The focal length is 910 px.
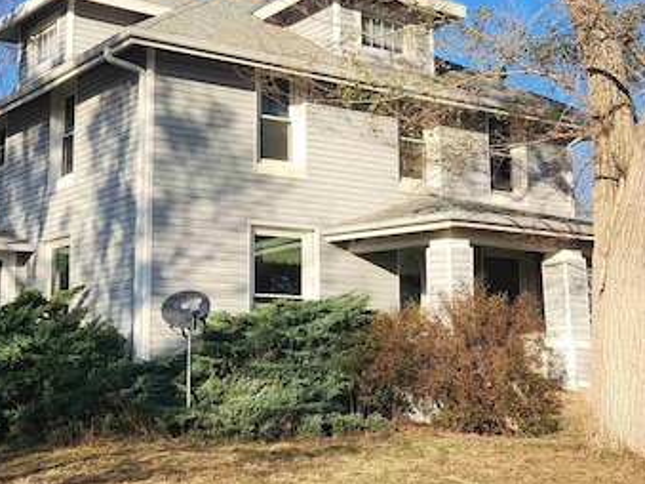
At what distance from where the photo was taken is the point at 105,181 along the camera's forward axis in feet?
44.6

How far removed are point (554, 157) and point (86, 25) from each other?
9.32 meters

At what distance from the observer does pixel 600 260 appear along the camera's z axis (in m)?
10.3

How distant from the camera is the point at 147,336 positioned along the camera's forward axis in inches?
487

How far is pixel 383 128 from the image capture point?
1529 cm

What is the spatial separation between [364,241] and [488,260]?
2.97m

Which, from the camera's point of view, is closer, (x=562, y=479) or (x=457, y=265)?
(x=562, y=479)

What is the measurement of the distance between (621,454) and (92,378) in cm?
596

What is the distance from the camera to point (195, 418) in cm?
1105

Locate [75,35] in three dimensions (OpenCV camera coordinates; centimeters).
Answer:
(-429, -358, 1540)

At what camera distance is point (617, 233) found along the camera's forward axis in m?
10.0

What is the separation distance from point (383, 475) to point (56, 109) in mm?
9211

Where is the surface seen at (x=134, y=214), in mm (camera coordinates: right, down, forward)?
(-2669, -390, 12775)

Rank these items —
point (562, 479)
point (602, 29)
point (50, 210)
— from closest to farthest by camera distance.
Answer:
1. point (562, 479)
2. point (602, 29)
3. point (50, 210)

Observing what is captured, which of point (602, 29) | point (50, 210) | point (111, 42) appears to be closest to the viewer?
point (602, 29)

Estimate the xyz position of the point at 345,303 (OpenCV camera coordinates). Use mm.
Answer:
(295, 819, 12352)

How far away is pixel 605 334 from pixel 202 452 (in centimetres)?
447

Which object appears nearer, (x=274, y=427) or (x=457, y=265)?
(x=274, y=427)

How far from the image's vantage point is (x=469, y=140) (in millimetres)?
10889

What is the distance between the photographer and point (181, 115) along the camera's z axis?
13005mm

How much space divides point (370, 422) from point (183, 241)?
11.8ft

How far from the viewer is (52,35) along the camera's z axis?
16.1 meters

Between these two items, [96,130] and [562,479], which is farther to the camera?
[96,130]
